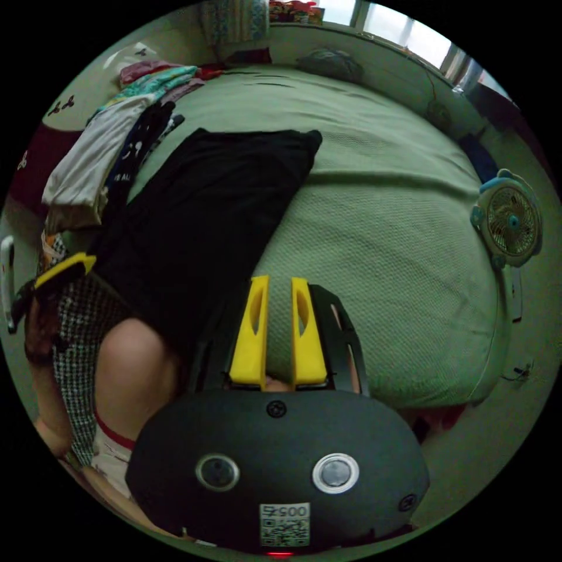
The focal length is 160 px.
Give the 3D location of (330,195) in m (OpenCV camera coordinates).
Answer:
(0.087, -0.162, 0.264)

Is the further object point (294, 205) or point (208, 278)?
point (294, 205)

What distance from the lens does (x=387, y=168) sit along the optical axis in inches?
11.43

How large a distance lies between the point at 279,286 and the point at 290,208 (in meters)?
0.137

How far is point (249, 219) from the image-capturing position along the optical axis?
240mm

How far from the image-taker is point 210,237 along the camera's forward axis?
23.6 centimetres

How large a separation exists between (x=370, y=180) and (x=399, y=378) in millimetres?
379

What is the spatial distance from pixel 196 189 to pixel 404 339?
0.441 m

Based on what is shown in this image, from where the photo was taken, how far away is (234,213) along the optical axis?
0.239m

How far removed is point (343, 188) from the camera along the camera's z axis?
267mm

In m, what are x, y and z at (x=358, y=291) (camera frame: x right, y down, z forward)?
(0.113, 0.008, 0.229)

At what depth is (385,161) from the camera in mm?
294

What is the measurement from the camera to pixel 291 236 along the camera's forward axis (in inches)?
9.75

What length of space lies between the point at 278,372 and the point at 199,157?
16.62 inches

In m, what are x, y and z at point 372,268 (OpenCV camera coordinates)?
(0.143, -0.026, 0.239)

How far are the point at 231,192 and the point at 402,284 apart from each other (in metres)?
0.326

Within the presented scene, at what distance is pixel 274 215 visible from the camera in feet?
0.812

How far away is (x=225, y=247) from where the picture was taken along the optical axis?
0.237 meters

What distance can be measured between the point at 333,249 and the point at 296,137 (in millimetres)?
243
